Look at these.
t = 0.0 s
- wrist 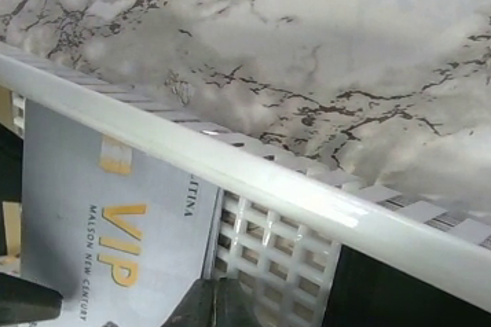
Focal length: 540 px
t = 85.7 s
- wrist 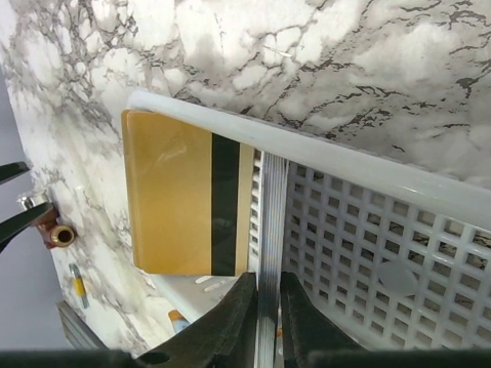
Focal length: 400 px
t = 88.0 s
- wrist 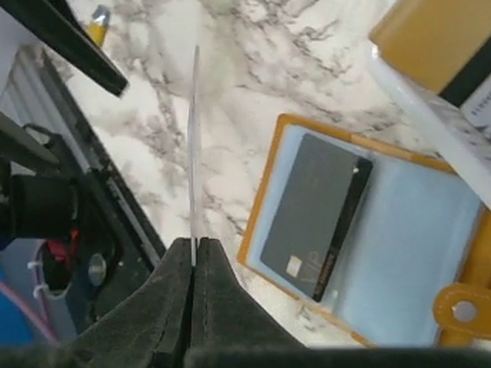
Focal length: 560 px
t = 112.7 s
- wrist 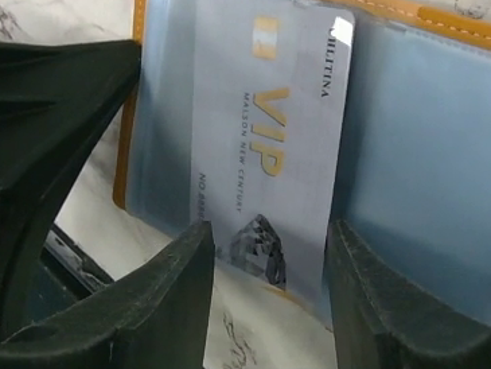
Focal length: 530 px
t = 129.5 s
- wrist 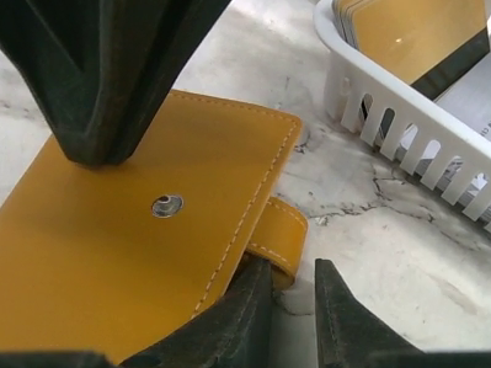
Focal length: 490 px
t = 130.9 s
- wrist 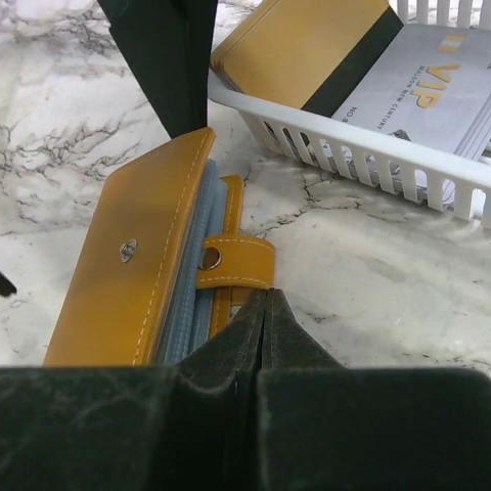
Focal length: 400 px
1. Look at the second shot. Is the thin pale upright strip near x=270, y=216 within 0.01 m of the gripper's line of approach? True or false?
False
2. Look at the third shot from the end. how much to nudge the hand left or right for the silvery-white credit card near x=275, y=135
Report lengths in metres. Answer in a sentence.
I need to move sideways to line up with the silvery-white credit card near x=275, y=135, and the move is 0.002 m right.
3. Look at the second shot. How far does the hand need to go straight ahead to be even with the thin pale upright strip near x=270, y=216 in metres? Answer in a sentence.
Depth-wise, along the approach, the thin pale upright strip near x=270, y=216 lies in front of the fingers by 0.006 m.
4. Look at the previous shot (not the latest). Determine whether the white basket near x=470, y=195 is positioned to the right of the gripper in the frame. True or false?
True
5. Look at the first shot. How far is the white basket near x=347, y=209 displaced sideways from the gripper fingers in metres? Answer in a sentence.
Laterally, the white basket near x=347, y=209 lies away from the gripper tips by 0.022 m right.
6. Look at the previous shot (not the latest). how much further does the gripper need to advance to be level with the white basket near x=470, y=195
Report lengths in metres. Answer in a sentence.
Counting only the direction the gripper points, the white basket near x=470, y=195 is ahead of the jaw tips by 0.034 m.
